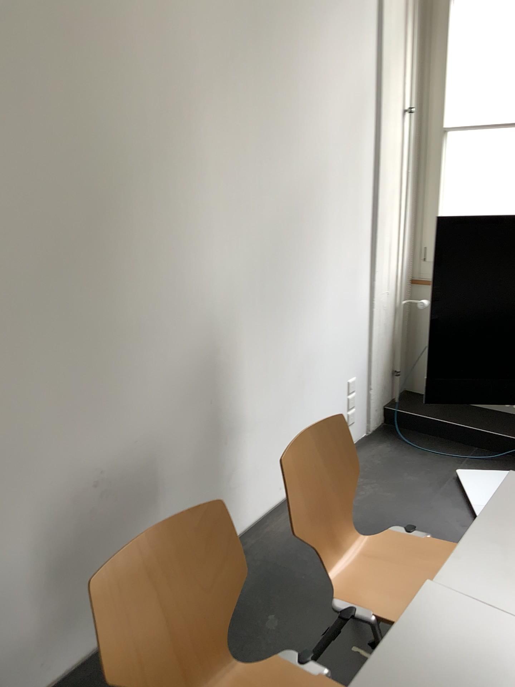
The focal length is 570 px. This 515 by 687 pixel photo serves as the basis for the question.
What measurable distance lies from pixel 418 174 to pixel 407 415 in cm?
153

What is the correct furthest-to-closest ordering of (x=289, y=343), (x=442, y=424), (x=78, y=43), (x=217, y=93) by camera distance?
1. (x=442, y=424)
2. (x=289, y=343)
3. (x=217, y=93)
4. (x=78, y=43)

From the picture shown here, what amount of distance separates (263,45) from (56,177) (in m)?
1.11

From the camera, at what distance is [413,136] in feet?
11.3

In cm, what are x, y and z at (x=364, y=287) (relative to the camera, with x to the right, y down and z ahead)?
(62, -28, 327)

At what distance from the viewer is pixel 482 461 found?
123 inches

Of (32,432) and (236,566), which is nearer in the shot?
(236,566)

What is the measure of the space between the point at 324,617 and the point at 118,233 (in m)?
1.57

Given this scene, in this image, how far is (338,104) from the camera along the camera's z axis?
275 centimetres

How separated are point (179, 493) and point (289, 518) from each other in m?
0.72

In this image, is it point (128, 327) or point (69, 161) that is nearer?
point (69, 161)

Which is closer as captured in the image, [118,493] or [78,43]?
[78,43]

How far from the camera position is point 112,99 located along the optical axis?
5.70 feet

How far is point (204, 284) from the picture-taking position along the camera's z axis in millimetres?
2209

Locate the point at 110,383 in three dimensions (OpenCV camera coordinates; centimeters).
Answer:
(-49, 16, 191)

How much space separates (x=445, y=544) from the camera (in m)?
1.90

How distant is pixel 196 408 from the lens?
2285mm

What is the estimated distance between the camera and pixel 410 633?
1114 mm

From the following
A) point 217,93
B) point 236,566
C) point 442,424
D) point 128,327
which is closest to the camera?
point 236,566

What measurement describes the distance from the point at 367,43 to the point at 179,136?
1.46 m

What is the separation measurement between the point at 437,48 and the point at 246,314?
2.10m

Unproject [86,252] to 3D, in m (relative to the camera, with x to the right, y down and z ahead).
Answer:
(-0.52, -0.26, 1.75)

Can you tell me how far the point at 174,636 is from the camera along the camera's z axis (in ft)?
4.43
